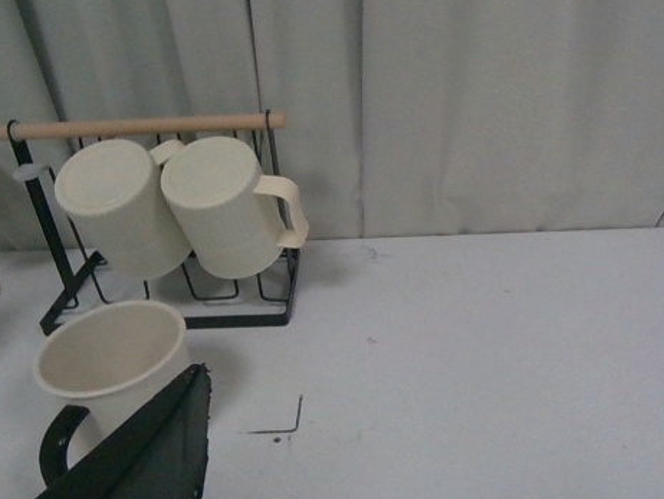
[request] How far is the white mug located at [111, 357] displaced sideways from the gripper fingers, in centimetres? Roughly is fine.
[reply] 20 centimetres left
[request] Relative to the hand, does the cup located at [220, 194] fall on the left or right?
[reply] Left
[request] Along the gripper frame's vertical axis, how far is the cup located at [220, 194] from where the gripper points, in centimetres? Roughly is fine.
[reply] 11 centimetres down
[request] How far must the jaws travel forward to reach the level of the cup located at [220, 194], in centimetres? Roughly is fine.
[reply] 31 centimetres
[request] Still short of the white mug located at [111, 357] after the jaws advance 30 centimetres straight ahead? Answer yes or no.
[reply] No
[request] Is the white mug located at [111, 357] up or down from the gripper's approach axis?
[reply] Down
